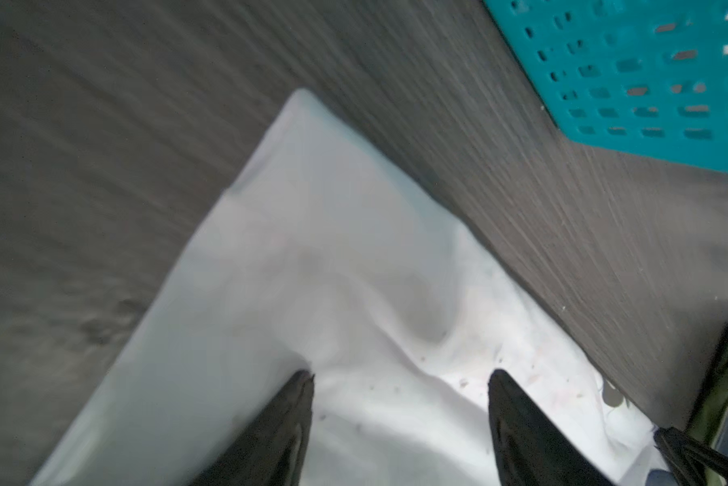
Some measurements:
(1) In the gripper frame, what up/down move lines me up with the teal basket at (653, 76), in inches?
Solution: up: 3.6
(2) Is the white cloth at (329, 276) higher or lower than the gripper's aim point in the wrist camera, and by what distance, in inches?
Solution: up: 1.2
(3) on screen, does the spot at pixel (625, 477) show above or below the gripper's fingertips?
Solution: below
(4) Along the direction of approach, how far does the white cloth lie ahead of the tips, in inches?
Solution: 0.9
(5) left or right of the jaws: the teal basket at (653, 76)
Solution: right
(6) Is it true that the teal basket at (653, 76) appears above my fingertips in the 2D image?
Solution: yes
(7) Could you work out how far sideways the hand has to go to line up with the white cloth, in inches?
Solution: left: 0.9
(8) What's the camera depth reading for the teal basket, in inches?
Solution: 3.6
